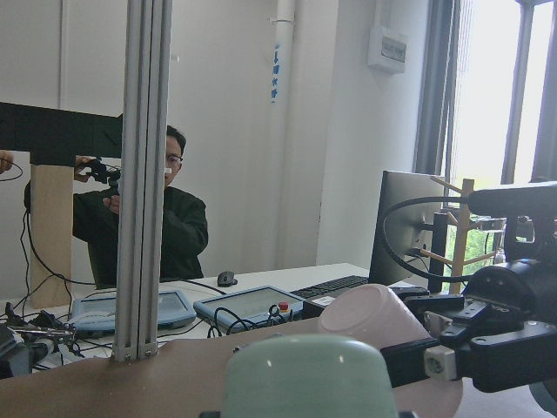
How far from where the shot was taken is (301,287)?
4.712ft

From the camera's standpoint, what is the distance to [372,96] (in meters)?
2.694

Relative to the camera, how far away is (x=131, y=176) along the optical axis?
0.627 meters

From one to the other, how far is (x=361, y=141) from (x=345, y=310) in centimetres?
248.6

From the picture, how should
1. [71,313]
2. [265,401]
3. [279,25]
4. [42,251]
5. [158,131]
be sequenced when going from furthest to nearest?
[279,25], [42,251], [71,313], [158,131], [265,401]

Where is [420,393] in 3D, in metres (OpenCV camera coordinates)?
(0.090, 0.116, 0.257)

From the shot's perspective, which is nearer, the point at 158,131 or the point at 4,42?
the point at 158,131

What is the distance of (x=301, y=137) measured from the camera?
103.30 inches

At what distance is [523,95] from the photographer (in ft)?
4.238

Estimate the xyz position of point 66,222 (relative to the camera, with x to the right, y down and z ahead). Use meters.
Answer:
(-0.590, 0.031, 1.123)

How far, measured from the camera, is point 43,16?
2.104 metres

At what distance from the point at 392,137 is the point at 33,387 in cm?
269.0

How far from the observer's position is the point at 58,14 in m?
2.139

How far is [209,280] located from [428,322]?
1.235 metres

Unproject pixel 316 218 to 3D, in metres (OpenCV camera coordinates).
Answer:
(0.235, 0.043, 2.543)

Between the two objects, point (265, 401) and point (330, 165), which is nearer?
point (265, 401)

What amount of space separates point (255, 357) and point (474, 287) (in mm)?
257

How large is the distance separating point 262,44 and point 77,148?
2.033 m

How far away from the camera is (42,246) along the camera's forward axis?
3.585 feet

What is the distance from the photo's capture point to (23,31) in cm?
206.4

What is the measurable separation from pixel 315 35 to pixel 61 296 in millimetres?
2106

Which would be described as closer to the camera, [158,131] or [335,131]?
[158,131]

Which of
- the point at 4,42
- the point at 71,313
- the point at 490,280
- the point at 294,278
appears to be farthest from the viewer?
the point at 4,42
